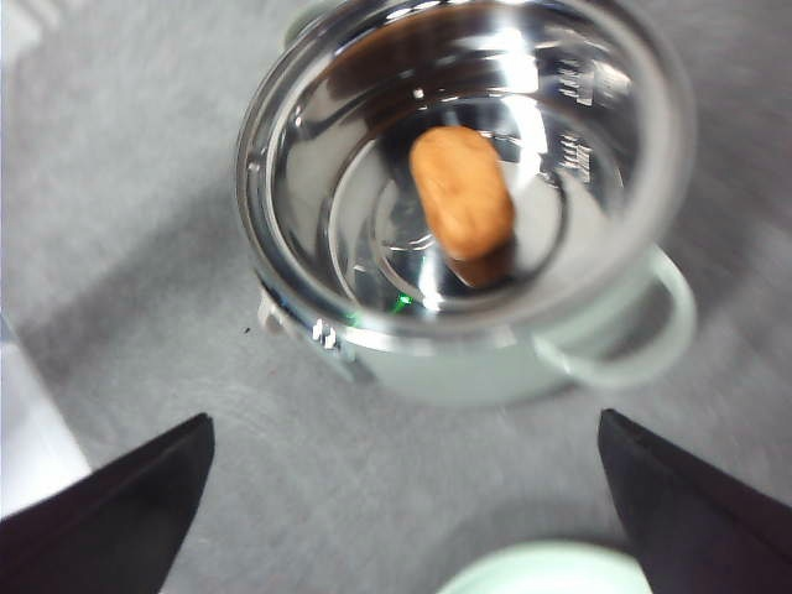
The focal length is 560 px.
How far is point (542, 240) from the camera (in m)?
0.36
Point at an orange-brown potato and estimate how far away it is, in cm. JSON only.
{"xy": [460, 191], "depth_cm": 31.8}
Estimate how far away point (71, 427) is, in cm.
43.8
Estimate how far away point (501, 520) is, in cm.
33.9
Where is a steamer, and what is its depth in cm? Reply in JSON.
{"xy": [495, 359], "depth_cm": 25.7}
